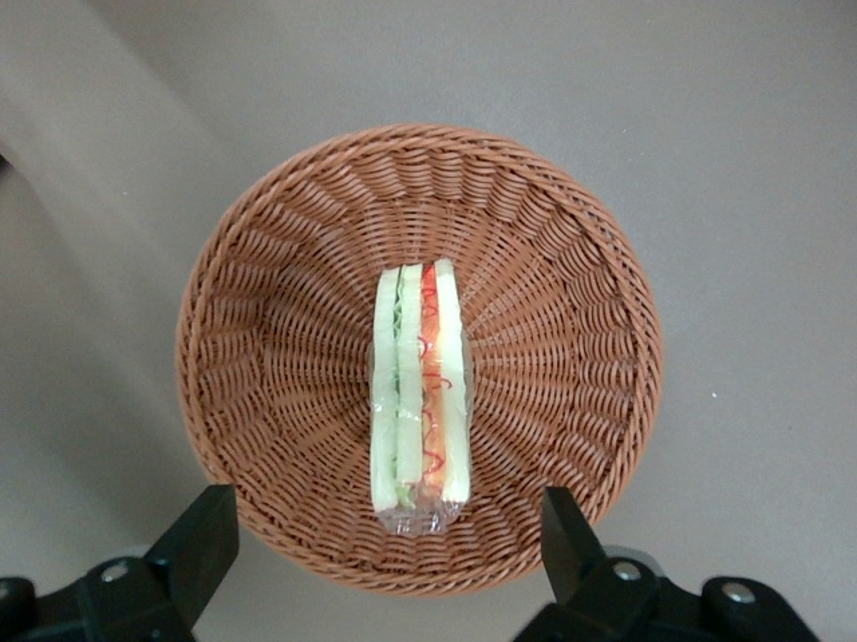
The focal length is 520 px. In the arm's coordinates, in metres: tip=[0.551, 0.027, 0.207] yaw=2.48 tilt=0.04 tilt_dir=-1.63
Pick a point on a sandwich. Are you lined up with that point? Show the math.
Sandwich: pixel (419, 401)
Spot straight below the gripper: (411, 404)
Gap right in the picture ≈ 0.004 m
Gap up in the picture ≈ 0.001 m
Picture right, in the arm's axes = (cos(yaw), sin(yaw)) = (cos(2.48), sin(2.48)) = (-0.789, 0.614)
Picture up, in the arm's axes = (-sin(yaw), cos(yaw)) = (-0.614, -0.789)
Move = gap right × picture right + gap up × picture up = 0.004 × (-0.789, 0.614) + 0.001 × (-0.614, -0.789) = (-0.004, 0.002) m
Goal = tip + move = (0.551, 0.027) + (-0.004, 0.002) = (0.547, 0.029) m
Length of the move = √((-0.004)² + 0.002²) = 0.004 m
Lined up (within 0.02 m)? 0.004 < 0.02, so yes
